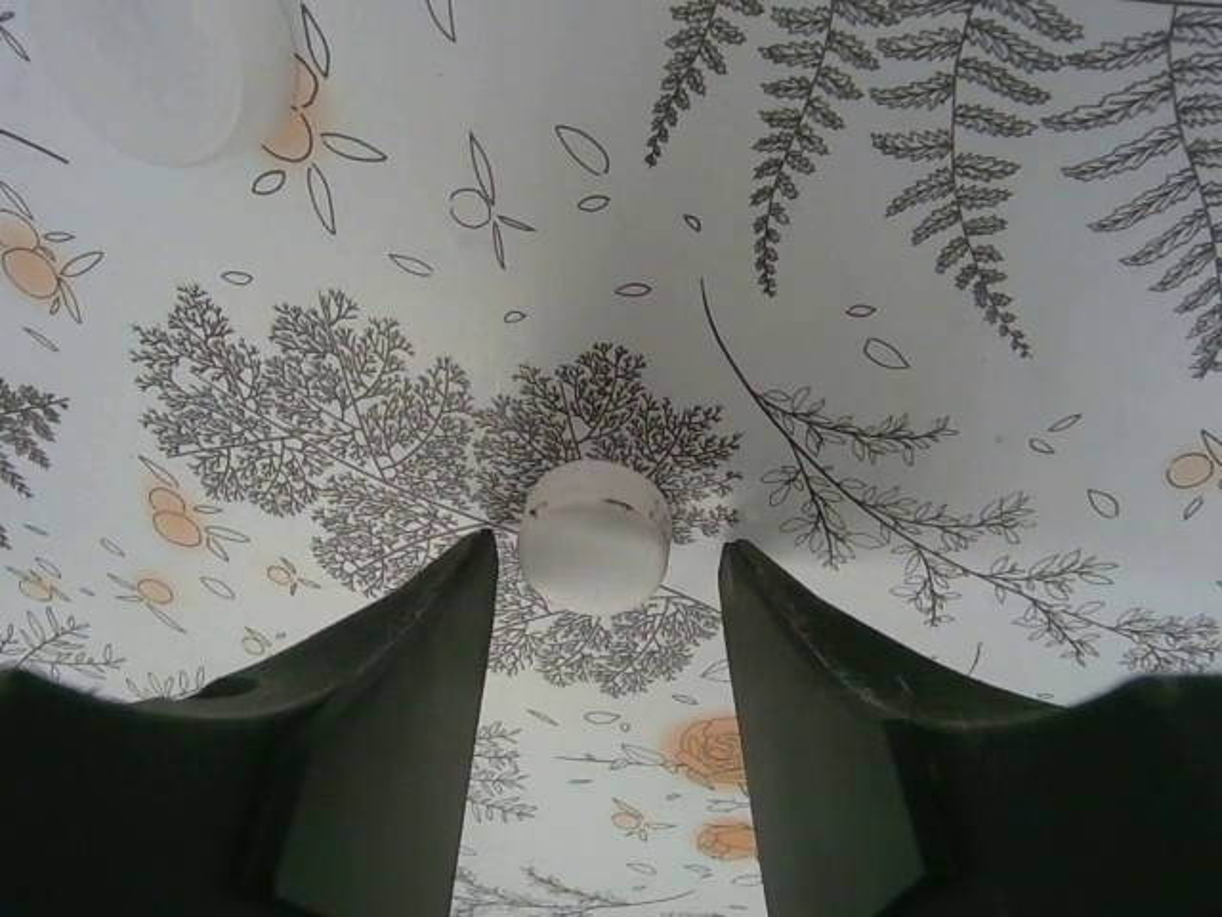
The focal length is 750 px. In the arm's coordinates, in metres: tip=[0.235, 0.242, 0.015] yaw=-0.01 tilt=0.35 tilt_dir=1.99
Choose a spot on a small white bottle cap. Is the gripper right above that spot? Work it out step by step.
Small white bottle cap: pixel (594, 537)
Where the gripper would land: (605, 552)
Offset right in the picture ≈ 0.000 m
Offset up in the picture ≈ 0.011 m
Picture right, in the arm's axes = (cos(yaw), sin(yaw)) = (cos(-0.01), sin(-0.01)) = (1.000, -0.010)
Picture up, in the arm's axes = (-sin(yaw), cos(yaw)) = (0.010, 1.000)
Move = offset right * picture right + offset up * picture up = 0.000 * (1.000, -0.010) + 0.011 * (0.010, 1.000) = (0.000, 0.011) m
Goal = tip + move = (0.235, 0.242) + (0.000, 0.011) = (0.235, 0.253) m
Length of the move = sqrt(0.000^2 + 0.011^2) = 0.011 m
Lined up (within 0.02 m)? 0.011 < 0.02, so yes
